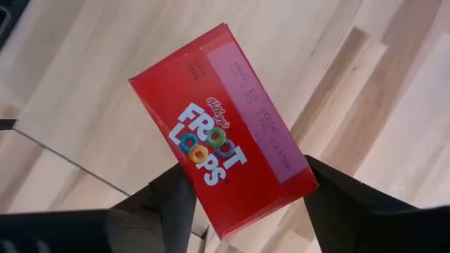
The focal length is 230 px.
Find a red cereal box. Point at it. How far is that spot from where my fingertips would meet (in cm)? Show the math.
Where the fingertips would meet: pixel (251, 165), depth ≈ 10.9 cm
Red cereal box: pixel (207, 102), depth ≈ 8.0 cm
Ahead = object depth − fingertip depth = 8.0 − 10.9 = -2.9 cm
Right of the fingertips ≈ -1.8 cm
Down from the fingertips ≈ -2.7 cm
Distance = √(ahead² + right² + down²) = √((-2.9)² + (-1.8)² + (-2.7)²) = 4.4 cm
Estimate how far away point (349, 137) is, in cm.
25.6
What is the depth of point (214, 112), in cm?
8.0
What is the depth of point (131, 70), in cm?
21.0
